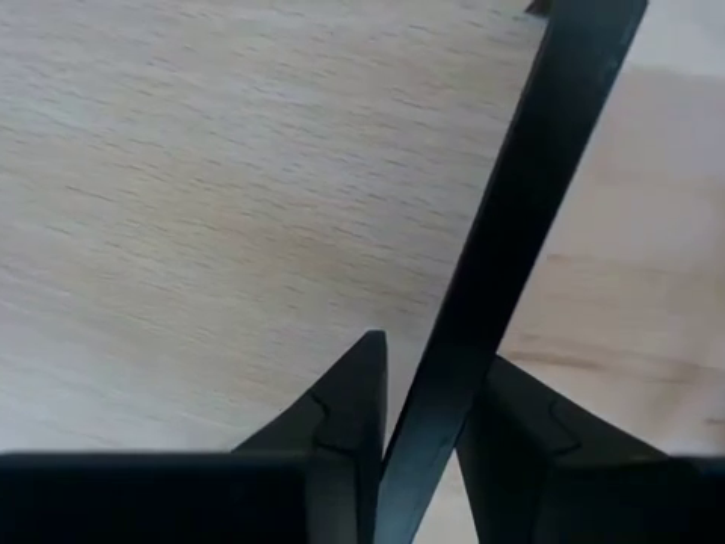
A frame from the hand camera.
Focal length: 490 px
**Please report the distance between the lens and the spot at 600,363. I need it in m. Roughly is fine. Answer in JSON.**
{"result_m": 0.27}

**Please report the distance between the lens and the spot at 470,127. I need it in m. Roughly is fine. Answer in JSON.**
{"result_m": 0.24}

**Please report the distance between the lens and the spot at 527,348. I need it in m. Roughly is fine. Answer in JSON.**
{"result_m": 0.27}

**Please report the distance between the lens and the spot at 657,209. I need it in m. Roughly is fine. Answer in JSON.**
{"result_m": 0.24}

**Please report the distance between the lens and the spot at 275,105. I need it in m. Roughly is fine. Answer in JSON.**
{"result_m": 0.25}

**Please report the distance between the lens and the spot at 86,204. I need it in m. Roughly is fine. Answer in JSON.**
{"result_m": 0.28}

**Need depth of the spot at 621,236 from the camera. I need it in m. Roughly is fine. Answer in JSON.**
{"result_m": 0.24}

